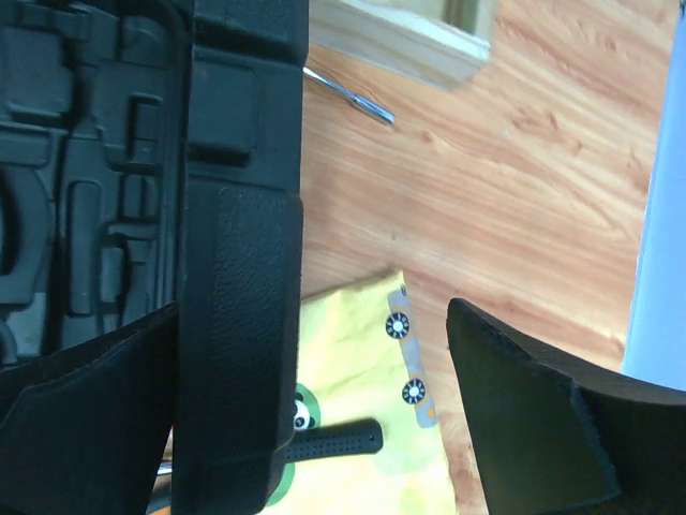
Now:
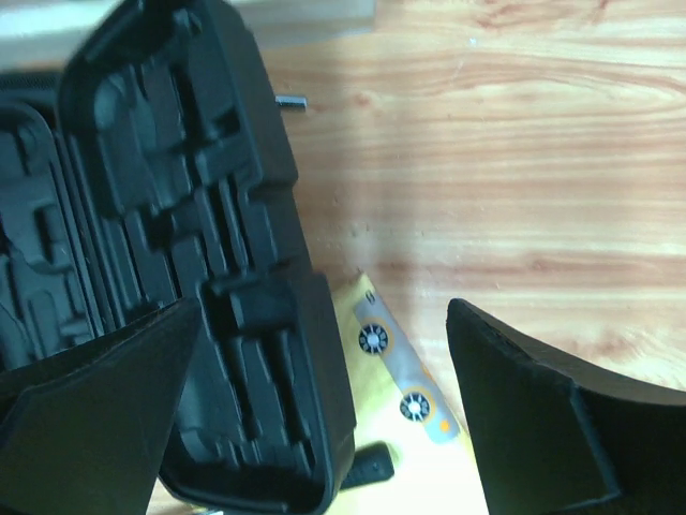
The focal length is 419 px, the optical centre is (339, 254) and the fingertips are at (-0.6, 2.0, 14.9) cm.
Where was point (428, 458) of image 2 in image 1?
[411, 439]
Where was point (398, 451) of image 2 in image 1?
[389, 428]
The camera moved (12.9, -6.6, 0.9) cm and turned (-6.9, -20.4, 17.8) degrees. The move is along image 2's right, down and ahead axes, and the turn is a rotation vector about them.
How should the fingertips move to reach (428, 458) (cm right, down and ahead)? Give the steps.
In image 1: (411, 439)
Lens distortion: small
Corrected for the turn = (411, 439) rotated by (6.9, 20.4, -17.8) degrees = (628, 347)
Disparity in x = 628 - 428 = 200 px
Pixels from centre = 628 - 339 = 289 px
Depth = (focal length * move right - pixels from centre * move ahead) / disparity = (419 * 12.9 - 289 * 0.9) / 200 = (5405.1 - 260.1) / 200 = 5145 / 200 = 25.7 cm
Right of the camera = (x - centre x) * depth / focal length = (428 - 339) * 25.7 / 419 = 5.5 cm
Down from the camera = (y - centre y) * depth / focal length = (458 - 254) * 25.7 / 419 = 12.5 cm
Offset = (right, down, depth) - fingertips = (5.5, 12.5, 25.7) - (-0.6, 2.0, 14.9) = (6.1, 10.5, 10.8) cm
Would closing now pinch that exact spot? no
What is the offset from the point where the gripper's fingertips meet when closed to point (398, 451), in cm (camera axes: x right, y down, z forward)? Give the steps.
In image 1: (389, 428)
Lens distortion: small
Corrected for the turn = (389, 428) rotated by (6.9, 20.4, -17.8) degrees = (597, 341)
Disparity in x = 597 - 398 = 199 px
Pixels from centre = 597 - 339 = 258 px
Depth = (focal length * move right - pixels from centre * move ahead) / disparity = (419 * 12.9 - 258 * 0.9) / 199 = (5405.1 - 232.2) / 199 = 5172.9 / 199 = 26.0 cm
Right of the camera = (x - centre x) * depth / focal length = (398 - 339) * 26.0 / 419 = 3.7 cm
Down from the camera = (y - centre y) * depth / focal length = (451 - 254) * 26.0 / 419 = 12.2 cm
Offset = (right, down, depth) - fingertips = (3.7, 12.2, 26.0) - (-0.6, 2.0, 14.9) = (4.3, 10.2, 11.1) cm
Would closing now pinch that exact spot? no
